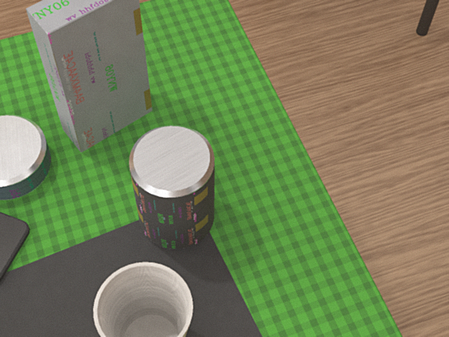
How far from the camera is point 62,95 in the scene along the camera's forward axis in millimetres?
687

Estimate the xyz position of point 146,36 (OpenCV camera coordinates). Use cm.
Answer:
(-9.0, -15.2, 84.7)

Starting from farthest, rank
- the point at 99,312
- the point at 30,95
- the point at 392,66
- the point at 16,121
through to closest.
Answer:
the point at 392,66
the point at 30,95
the point at 16,121
the point at 99,312

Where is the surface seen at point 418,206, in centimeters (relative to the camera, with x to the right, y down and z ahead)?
(39.7, 7.7, 150.2)

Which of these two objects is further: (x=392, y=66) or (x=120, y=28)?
(x=392, y=66)

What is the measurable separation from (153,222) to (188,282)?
0.228 ft

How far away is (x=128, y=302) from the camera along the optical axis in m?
0.639

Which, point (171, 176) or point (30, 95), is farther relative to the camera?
point (30, 95)

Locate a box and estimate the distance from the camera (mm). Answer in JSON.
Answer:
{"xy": [93, 64], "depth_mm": 674}

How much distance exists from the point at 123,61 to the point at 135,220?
0.511 feet

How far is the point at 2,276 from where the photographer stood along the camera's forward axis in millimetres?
685

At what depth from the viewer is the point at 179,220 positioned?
65.2 cm

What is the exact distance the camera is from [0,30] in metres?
1.734

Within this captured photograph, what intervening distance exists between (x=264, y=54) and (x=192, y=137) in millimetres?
1097

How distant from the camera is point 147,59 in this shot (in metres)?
0.830

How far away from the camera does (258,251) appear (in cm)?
70.7

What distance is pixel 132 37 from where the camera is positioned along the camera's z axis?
0.682 metres

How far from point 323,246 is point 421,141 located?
0.944 meters
